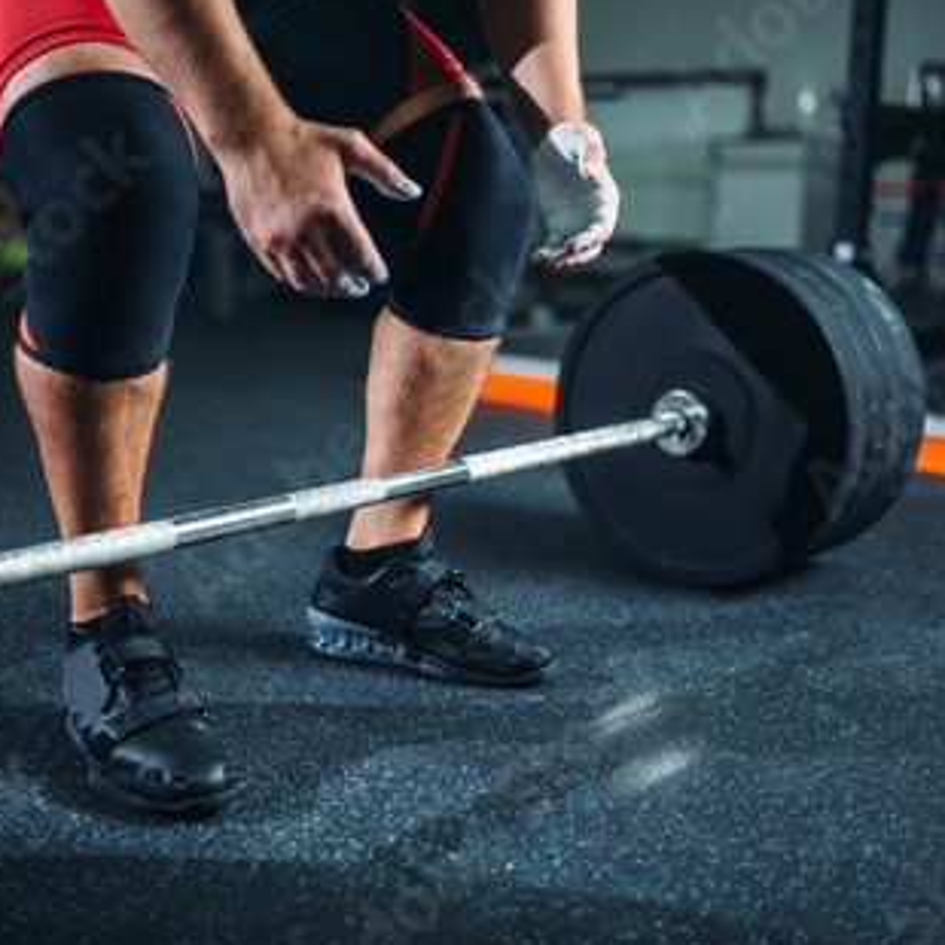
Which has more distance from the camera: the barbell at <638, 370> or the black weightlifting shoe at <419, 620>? The farther one is the barbell.
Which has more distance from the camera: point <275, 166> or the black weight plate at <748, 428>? The farther one is the black weight plate at <748, 428>.
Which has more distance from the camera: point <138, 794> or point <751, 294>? The farther one is point <751, 294>.
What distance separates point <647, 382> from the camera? Close to 2.16 metres.
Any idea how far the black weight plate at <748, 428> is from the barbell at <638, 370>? Roughly 0.18 metres in a straight line.
